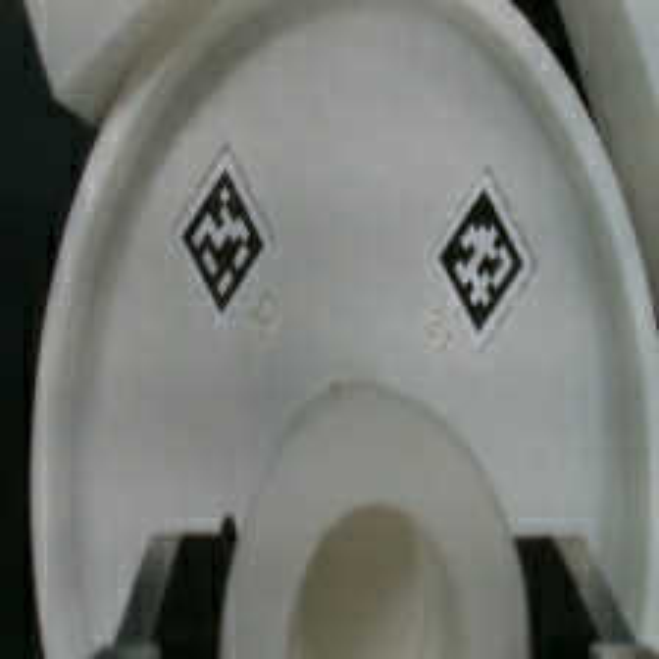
Prompt: How far from the camera would you say point x=19, y=363 is? Round it.
Response: 17 cm

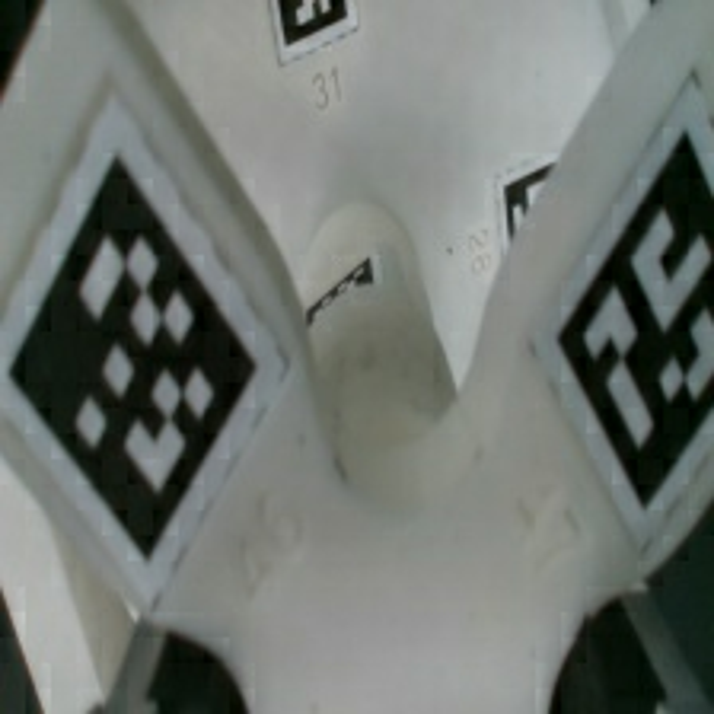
Prompt: How far from the camera would you say point x=578, y=591 is? Round it.
Response: 7 cm

